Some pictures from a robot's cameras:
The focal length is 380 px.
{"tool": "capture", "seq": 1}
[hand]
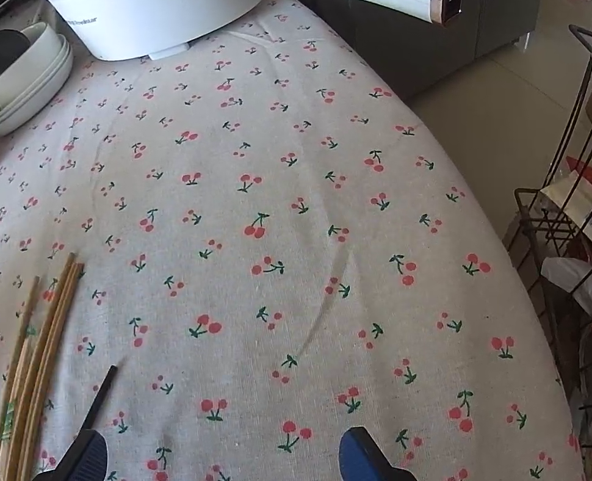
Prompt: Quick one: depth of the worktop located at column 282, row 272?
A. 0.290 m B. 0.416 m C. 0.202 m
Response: C.

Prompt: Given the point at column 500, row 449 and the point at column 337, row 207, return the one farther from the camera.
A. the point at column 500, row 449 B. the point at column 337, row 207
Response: B.

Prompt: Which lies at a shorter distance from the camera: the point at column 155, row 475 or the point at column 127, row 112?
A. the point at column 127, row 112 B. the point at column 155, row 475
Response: B.

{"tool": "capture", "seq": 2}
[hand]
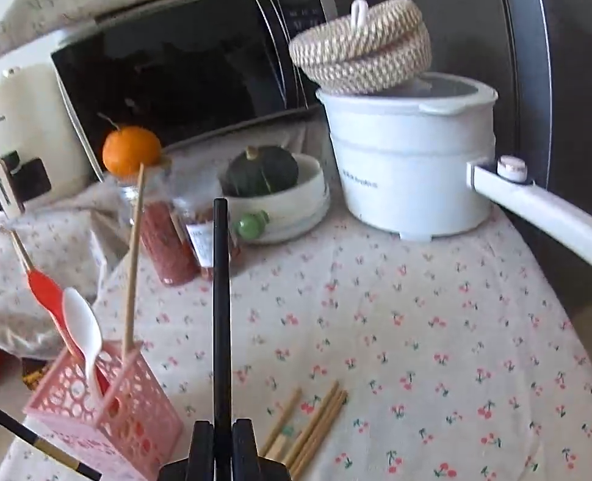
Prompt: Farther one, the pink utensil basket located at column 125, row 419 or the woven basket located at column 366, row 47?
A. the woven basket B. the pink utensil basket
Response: A.

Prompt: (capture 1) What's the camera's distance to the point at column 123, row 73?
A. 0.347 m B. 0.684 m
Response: A.

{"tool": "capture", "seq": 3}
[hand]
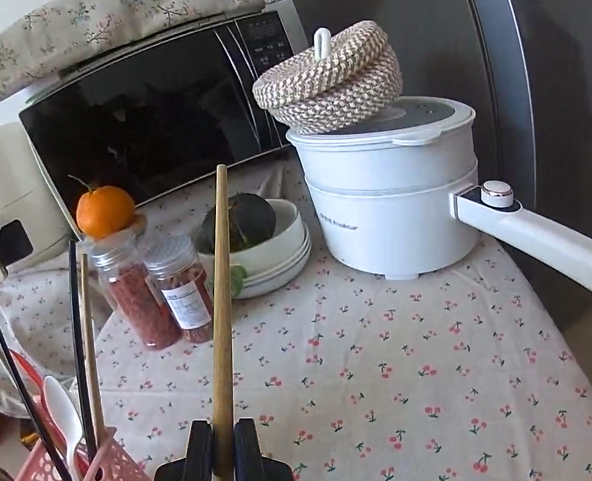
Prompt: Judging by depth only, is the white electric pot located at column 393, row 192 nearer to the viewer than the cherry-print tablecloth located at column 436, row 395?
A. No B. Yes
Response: A.

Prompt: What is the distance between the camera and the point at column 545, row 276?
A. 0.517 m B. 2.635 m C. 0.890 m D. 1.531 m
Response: A.

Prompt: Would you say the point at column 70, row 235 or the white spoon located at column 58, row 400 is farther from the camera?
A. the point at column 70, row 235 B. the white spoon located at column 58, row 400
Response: A.

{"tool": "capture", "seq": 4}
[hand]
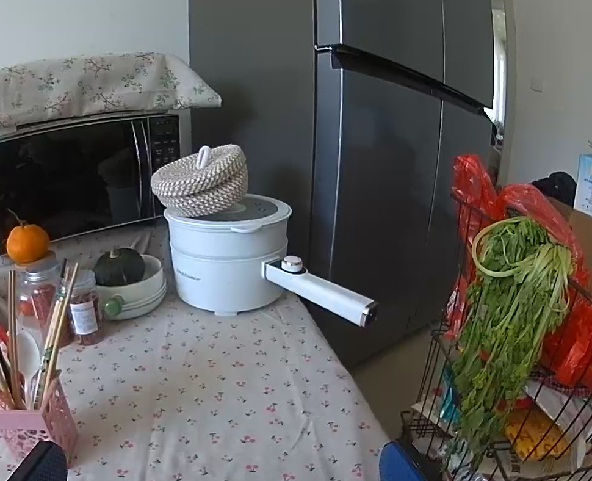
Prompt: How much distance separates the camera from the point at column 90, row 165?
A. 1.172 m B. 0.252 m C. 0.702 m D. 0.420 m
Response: C.

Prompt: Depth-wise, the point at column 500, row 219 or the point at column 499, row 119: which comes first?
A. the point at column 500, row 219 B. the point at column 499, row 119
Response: A.

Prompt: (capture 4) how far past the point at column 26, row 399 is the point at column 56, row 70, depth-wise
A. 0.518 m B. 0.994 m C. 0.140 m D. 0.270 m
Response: D.

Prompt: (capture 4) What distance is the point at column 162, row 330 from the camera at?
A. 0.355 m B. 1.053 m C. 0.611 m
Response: C.

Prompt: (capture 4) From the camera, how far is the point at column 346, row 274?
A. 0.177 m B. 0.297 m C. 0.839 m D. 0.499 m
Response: C.

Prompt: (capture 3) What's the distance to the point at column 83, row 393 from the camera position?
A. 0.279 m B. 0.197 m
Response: B.

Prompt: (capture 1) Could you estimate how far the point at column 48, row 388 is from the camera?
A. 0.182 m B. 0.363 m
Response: A.

